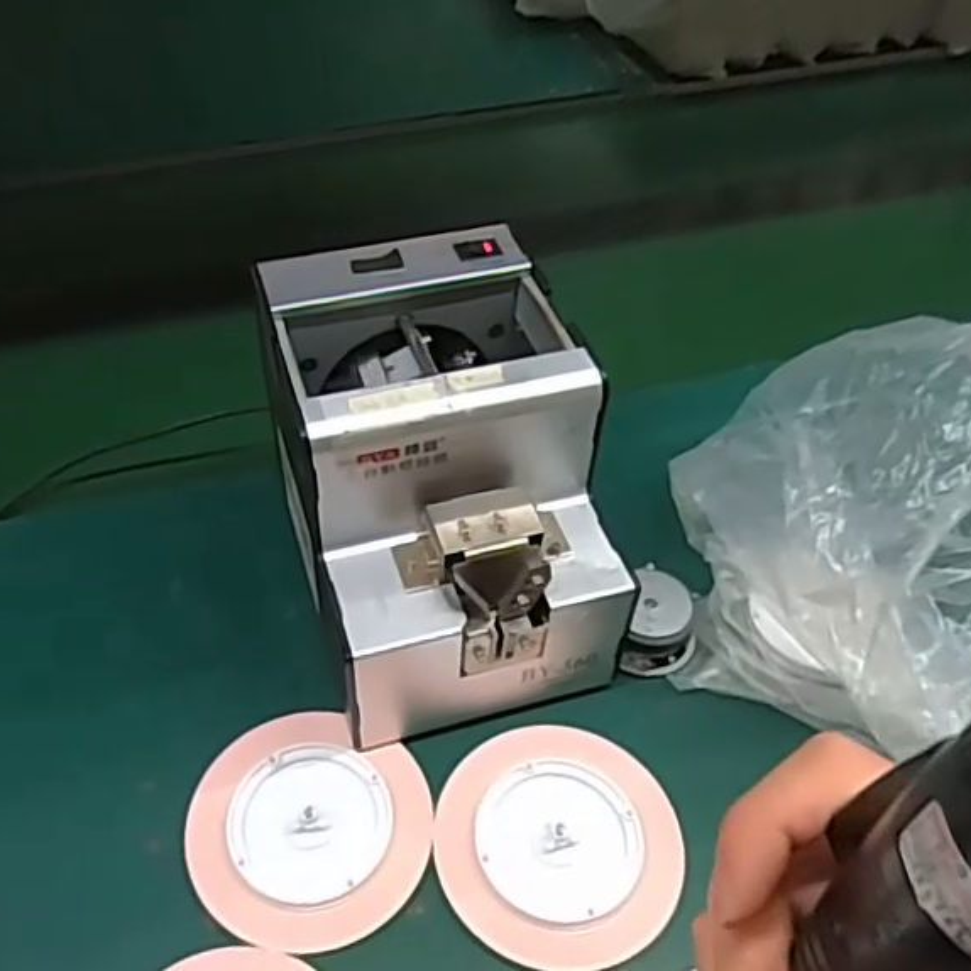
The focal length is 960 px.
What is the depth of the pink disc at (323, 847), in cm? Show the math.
Endpoints: (184, 833), (432, 833)
Physical span ≈ 10.5 cm
Span in the image = 432 - 184 = 248 px
Distance from the camera = focal length × physical span / span in the image = 960 × 10.5 / 248 = 40.6 cm
